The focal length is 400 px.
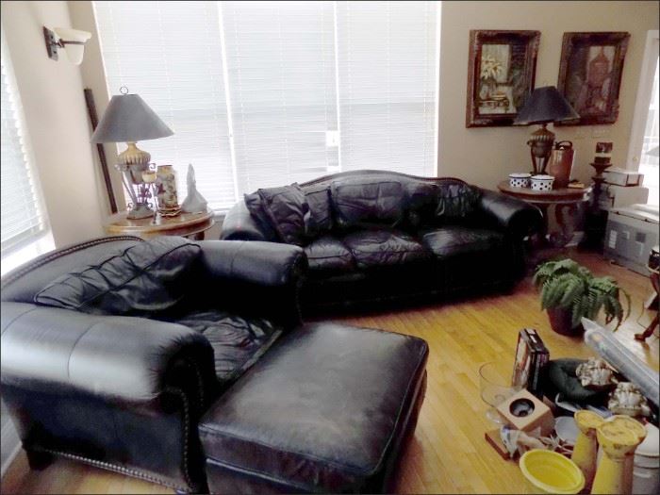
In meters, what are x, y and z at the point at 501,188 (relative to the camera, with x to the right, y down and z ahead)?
(1.10, -0.38, 2.57)

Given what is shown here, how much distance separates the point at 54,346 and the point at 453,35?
2.59 metres

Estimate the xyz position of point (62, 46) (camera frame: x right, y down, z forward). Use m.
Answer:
(-0.57, -0.43, 0.85)

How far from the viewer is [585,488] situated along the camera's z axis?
538 mm

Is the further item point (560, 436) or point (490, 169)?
point (490, 169)

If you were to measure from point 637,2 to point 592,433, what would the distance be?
3.10 feet

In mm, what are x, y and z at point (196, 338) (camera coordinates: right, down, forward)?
(-318, 218, 952)

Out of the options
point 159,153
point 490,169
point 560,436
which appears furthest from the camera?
point 490,169

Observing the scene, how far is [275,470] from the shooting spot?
2.69ft

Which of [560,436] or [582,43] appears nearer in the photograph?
[560,436]

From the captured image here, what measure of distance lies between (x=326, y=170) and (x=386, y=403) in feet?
6.24

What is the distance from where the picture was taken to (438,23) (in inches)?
94.3

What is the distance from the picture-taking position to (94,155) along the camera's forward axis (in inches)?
68.0

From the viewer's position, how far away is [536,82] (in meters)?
2.55

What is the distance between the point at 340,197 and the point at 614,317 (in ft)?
5.35

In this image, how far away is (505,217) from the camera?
2.27m

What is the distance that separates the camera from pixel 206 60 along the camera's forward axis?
225 centimetres

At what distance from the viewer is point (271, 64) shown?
2371mm

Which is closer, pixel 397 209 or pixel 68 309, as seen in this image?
pixel 68 309

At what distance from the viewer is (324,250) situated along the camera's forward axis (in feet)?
6.81

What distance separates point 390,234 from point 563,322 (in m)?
0.95

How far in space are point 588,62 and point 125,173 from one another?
7.78ft

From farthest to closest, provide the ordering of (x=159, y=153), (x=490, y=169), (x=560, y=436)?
(x=490, y=169) > (x=159, y=153) > (x=560, y=436)
